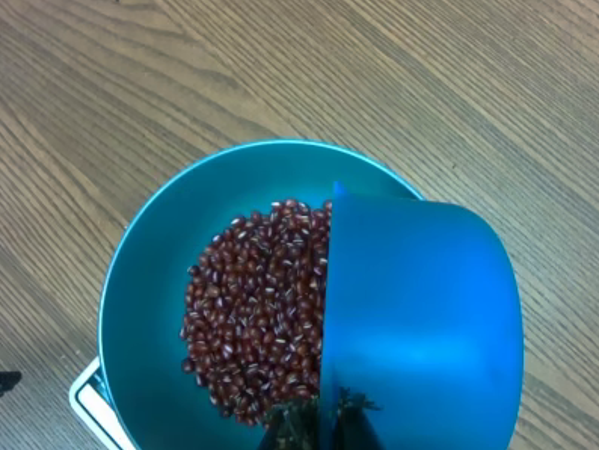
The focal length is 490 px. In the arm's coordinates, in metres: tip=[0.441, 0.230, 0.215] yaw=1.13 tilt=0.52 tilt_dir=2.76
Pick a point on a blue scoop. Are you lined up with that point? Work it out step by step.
Blue scoop: pixel (423, 317)
Going straight down, the gripper lands at: (345, 332)
Error right in the picture ≈ 0.017 m
Error up in the picture ≈ 0.021 m
Picture right, in the arm's axes = (cos(yaw), sin(yaw)) = (cos(1.13), sin(1.13)) = (0.427, 0.904)
Picture up, in the arm's axes = (-sin(yaw), cos(yaw)) = (-0.904, 0.427)
Move = error right × picture right + error up × picture up = 0.017 × (0.427, 0.904) + 0.021 × (-0.904, 0.427) = (-0.012, 0.024) m
Target = tip + move = (0.441, 0.230) + (-0.012, 0.024) = (0.429, 0.254) m
Length of the move = √((-0.012)² + 0.024²) = 0.027 m
Lined up (within 0.02 m)? 0.027 ≥ 0.02, so no
